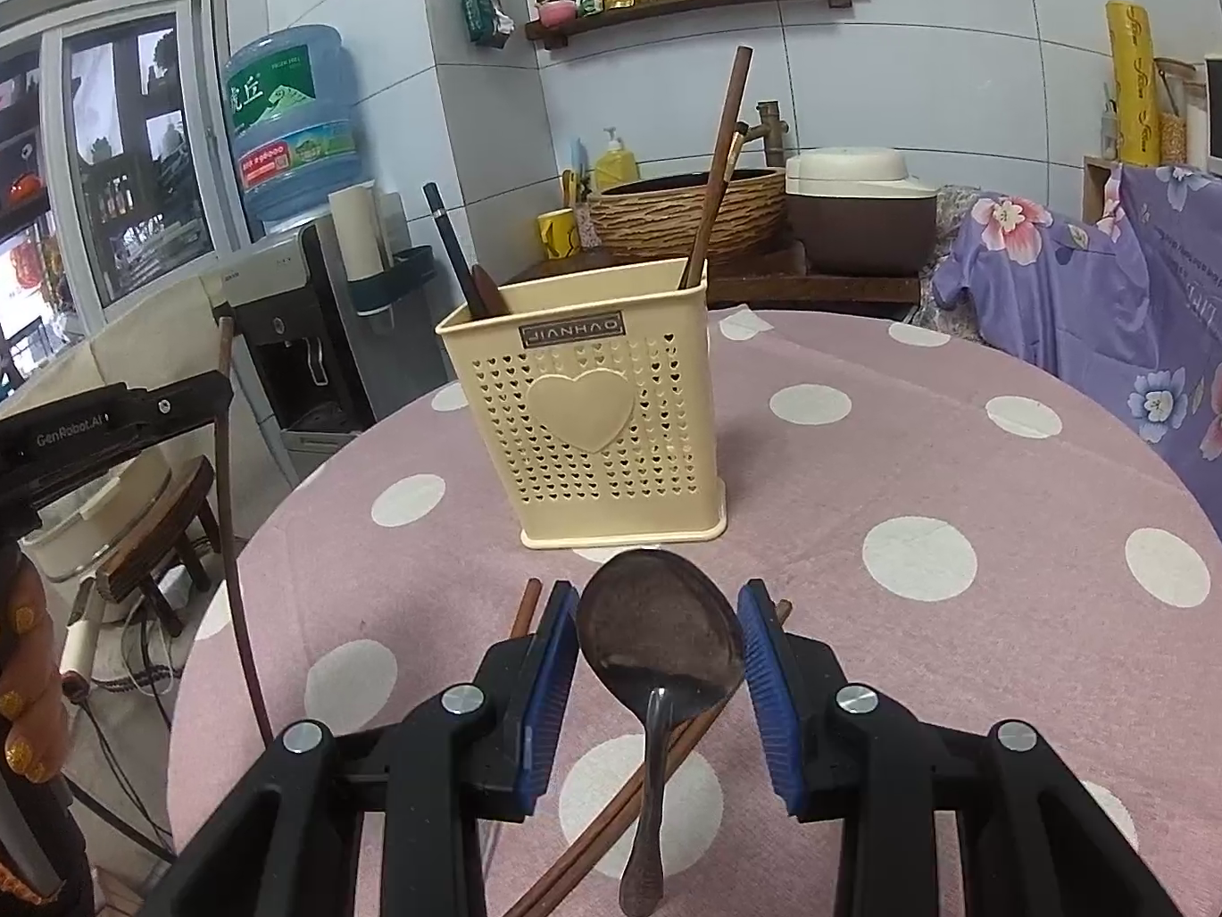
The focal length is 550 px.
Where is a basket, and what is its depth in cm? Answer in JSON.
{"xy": [586, 389], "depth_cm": 27.8}
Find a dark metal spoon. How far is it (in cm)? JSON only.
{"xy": [660, 635], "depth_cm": 11.0}
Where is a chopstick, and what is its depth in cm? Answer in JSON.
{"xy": [547, 893], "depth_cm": 16.1}
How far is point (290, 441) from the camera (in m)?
1.02
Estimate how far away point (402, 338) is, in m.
1.01
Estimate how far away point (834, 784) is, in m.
0.06
